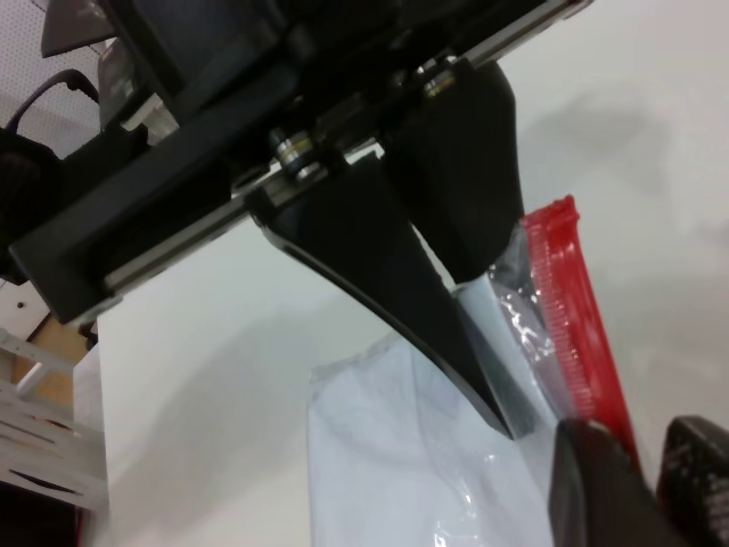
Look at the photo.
(1) Who's farther from the camera here, the surface at (485, 221) or the surface at (711, 45)?
Solution: The surface at (711, 45) is further away.
(2) Compute the depth of the surface at (234, 236) in camera coordinates. I need it in inches.
Solution: I'd say 20.7 inches.
(3) How far is the surface at (252, 499) beyond the surface at (284, 27) as seen from the camera in inches?
Solution: Estimated 10.1 inches.
(4) Calculate the distance from the surface at (234, 236) to the surface at (196, 196). I need it in inches.
Solution: Looks like 15.4 inches.
(5) What depth does the camera see the surface at (196, 196) at in inches?
Solution: Estimated at 5.5 inches.
(6) please estimate depth for the surface at (632, 247)
I need it in inches.
Solution: That's 11.4 inches.
